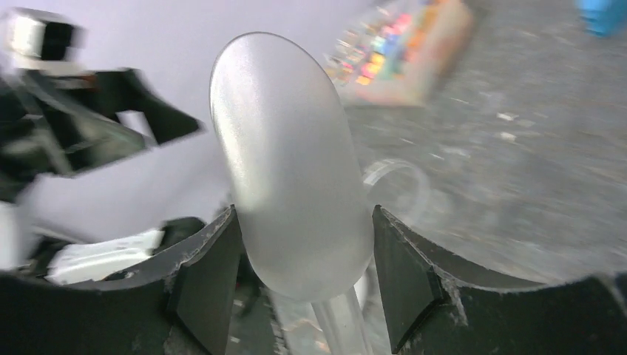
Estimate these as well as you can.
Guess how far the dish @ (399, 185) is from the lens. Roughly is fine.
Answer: 39 centimeters.
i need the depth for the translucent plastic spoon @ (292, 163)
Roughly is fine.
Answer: 13 centimeters.
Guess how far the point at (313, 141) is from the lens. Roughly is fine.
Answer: 13 centimeters.
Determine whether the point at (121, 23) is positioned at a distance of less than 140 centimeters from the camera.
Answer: Yes.
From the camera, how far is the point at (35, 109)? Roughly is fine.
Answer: 29 centimeters.
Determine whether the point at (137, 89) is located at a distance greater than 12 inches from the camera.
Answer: Yes.
